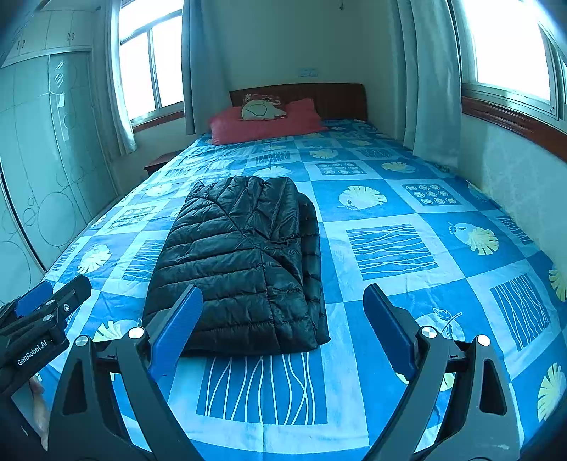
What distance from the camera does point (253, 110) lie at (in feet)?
4.520

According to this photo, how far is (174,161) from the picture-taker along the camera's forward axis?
1167 millimetres

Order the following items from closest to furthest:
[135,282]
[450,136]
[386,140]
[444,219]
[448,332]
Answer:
[448,332], [135,282], [444,219], [450,136], [386,140]

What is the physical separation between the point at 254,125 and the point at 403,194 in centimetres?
115.4

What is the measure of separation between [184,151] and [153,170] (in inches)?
21.48

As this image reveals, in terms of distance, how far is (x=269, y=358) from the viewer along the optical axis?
24.1 cm

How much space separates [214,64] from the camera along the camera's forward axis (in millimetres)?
1358

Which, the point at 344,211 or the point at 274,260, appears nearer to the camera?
the point at 274,260

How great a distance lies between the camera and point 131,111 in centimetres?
171.8

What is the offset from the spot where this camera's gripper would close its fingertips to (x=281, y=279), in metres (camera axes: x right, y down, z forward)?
(-0.004, 0.020, 0.111)

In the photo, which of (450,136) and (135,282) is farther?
(450,136)

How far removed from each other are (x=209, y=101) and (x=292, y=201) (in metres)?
1.705

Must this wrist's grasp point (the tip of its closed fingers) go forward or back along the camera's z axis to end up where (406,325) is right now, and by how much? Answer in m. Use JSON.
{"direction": "back", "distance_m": 0.057}

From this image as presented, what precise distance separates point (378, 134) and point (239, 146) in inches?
35.97

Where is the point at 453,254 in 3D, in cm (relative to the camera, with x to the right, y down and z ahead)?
(34.4, 5.0, 34.1)

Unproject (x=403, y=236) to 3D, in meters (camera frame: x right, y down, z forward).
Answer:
(0.250, 0.016, 0.409)

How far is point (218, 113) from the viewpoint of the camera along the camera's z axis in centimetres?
161.0

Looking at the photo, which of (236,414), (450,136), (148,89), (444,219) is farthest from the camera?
(148,89)

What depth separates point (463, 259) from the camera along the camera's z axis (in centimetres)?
32.3

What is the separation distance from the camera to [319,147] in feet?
3.400

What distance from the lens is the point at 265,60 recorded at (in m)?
1.444

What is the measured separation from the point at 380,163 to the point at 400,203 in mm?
331

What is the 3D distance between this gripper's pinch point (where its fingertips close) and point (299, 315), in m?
0.099

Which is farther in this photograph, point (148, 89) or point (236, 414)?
point (148, 89)

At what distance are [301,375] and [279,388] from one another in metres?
0.032

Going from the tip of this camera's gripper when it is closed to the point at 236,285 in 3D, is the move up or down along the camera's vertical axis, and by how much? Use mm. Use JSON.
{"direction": "down", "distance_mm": 27}

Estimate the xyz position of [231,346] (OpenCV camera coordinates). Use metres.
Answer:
(-0.057, 0.127, 0.207)
